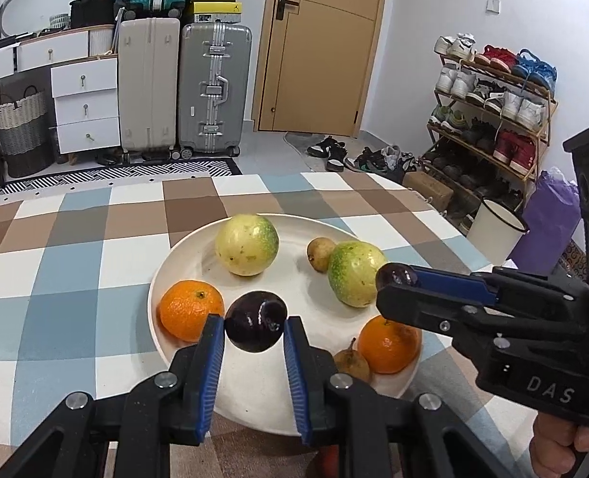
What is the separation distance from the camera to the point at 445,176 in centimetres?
141.2

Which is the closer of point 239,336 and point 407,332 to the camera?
point 239,336

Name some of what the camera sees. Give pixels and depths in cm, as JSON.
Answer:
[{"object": "wooden door", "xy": [319, 37], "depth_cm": 172.3}, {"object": "plate", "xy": [184, 258], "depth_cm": 21.8}]

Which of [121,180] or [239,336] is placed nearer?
[239,336]

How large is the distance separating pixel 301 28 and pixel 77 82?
1440 mm

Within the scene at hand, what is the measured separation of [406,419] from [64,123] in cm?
161.7

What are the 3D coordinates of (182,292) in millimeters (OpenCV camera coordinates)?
(-67, 32, 166)

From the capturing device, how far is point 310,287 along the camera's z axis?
0.795 ft

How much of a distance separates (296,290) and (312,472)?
141mm

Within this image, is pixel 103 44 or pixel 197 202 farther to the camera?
pixel 103 44

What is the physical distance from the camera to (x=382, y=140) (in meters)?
2.165

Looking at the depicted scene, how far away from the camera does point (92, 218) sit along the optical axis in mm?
258

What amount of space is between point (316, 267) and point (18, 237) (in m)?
0.306

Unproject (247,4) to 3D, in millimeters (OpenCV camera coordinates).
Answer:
(-229, -1484, 1414)

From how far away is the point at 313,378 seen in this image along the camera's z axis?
0.273 ft

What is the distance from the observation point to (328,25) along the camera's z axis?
1.679 metres

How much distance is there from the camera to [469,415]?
0.167 m

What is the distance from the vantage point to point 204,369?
0.082 metres
